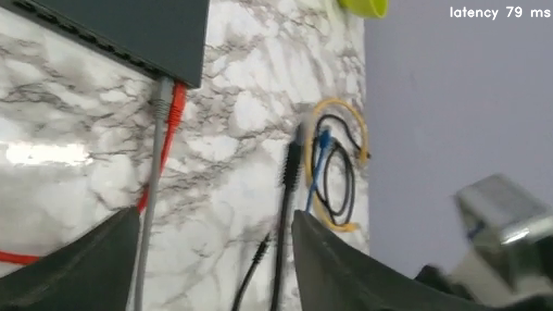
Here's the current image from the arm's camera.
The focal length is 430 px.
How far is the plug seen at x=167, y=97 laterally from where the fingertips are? 45 mm left
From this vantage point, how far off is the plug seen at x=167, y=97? around 332 mm
